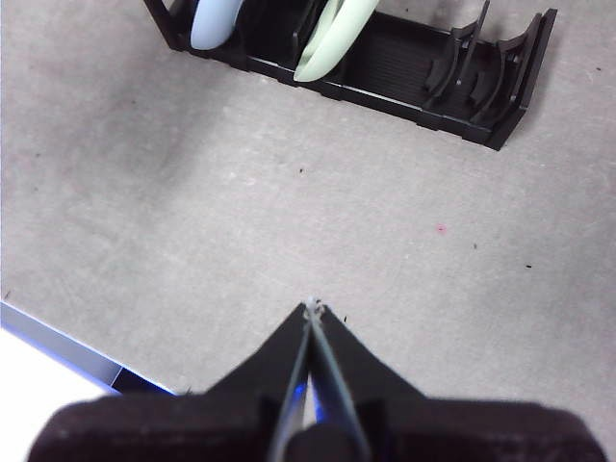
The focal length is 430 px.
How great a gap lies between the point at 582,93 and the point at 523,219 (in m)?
0.165

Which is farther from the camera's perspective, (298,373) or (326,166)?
(326,166)

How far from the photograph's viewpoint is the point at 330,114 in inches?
19.22

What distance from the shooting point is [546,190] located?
0.446 m

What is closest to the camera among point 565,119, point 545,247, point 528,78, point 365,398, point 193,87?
point 365,398

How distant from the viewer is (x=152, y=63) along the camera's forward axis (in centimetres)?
52.1

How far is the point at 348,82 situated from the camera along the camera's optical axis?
48.8 centimetres

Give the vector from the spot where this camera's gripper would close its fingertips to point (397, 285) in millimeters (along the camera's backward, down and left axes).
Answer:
(-295, 29, -81)

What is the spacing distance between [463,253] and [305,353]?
1.172 ft

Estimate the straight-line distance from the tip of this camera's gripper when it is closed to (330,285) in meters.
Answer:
0.301

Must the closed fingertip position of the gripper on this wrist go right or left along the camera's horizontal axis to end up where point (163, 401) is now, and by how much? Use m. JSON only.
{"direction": "left", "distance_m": 0.020}

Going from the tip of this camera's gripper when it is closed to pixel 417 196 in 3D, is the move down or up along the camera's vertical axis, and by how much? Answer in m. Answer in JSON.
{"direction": "up", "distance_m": 0.060}

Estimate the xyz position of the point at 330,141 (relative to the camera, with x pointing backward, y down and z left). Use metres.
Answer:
(-0.478, -0.097, -0.017)

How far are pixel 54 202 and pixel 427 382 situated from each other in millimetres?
430

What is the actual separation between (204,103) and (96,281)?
228 mm

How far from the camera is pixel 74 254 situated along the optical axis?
1.499 ft

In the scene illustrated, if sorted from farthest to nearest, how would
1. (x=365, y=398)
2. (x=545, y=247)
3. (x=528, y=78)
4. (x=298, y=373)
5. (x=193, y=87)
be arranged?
(x=193, y=87) > (x=545, y=247) > (x=528, y=78) > (x=298, y=373) > (x=365, y=398)

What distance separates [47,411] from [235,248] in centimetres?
23.5

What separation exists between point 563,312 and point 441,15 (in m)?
0.358

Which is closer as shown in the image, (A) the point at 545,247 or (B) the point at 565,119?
(A) the point at 545,247

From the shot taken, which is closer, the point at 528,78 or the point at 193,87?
the point at 528,78

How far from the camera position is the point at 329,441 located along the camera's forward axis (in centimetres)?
7.2

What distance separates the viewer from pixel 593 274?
0.419 meters

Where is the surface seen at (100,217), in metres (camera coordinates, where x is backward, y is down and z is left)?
(-0.467, -0.013, 0.230)

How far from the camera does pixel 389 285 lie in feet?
1.407

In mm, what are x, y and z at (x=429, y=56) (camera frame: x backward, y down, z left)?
(-492, -196, -129)

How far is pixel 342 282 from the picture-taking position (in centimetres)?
43.3
